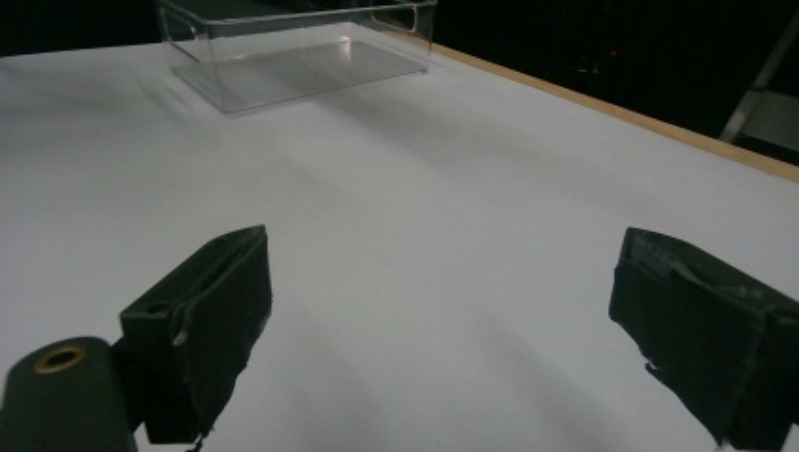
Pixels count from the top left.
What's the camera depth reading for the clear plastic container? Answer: 37.5 centimetres
